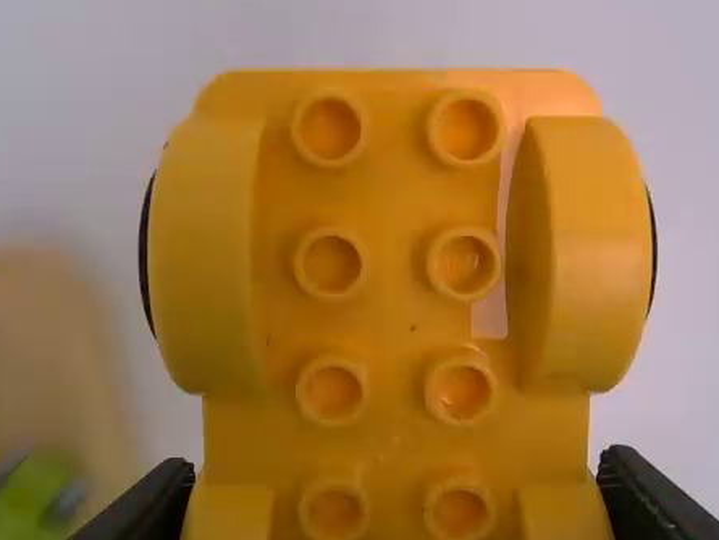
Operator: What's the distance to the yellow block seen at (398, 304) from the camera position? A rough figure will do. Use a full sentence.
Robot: Judging by eye, the yellow block seen at (398, 304) is 3 inches from the camera.
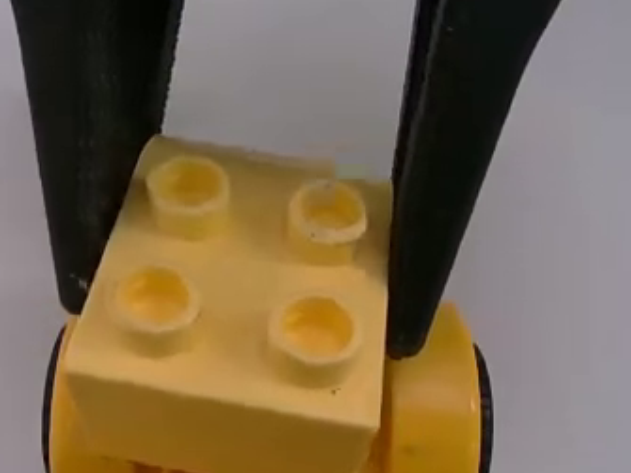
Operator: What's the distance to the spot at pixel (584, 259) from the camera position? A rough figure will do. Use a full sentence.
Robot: Judging by eye, the spot at pixel (584, 259) is 6 inches from the camera.
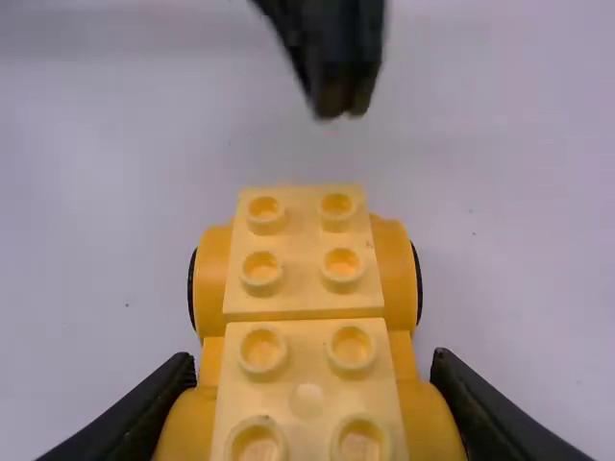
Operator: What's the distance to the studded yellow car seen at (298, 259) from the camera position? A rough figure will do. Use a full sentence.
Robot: Judging by eye, the studded yellow car seen at (298, 259) is 3 inches from the camera.
